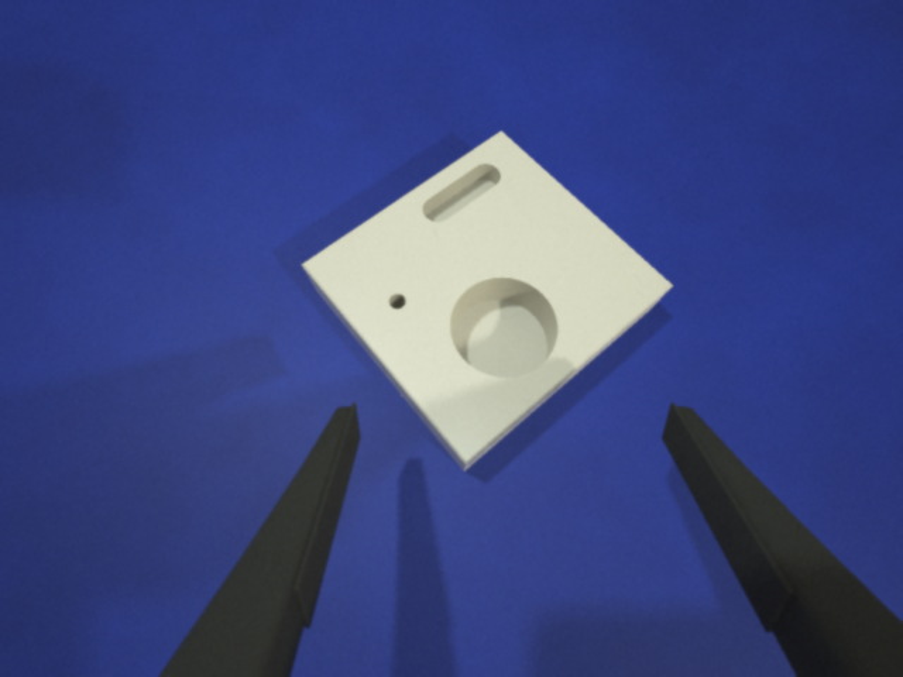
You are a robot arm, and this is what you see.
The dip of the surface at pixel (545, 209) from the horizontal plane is 0°.
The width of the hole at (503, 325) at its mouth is 2.7 cm.
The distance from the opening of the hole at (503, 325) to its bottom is 1.4 cm.
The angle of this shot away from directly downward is 21°.
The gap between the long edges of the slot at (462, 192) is 0.8 cm.
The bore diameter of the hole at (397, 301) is 0.4 cm.
